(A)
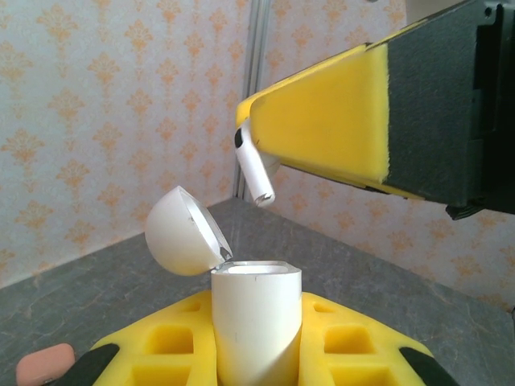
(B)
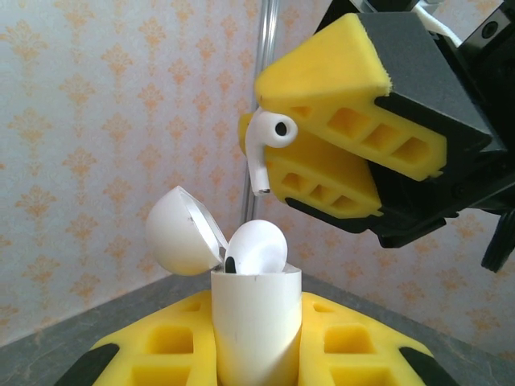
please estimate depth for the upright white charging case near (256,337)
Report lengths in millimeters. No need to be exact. 70
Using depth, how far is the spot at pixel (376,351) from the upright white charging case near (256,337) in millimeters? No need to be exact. 26
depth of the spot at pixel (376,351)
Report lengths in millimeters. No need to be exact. 67
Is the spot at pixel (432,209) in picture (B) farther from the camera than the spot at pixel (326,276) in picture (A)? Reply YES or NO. NO
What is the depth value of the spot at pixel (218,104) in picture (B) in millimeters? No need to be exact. 794
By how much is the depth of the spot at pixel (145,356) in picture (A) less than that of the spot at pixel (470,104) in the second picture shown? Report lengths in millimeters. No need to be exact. 28
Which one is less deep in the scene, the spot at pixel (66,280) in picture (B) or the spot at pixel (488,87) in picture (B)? spot at pixel (488,87) in picture (B)
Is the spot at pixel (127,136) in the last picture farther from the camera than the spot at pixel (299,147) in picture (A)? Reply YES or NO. YES
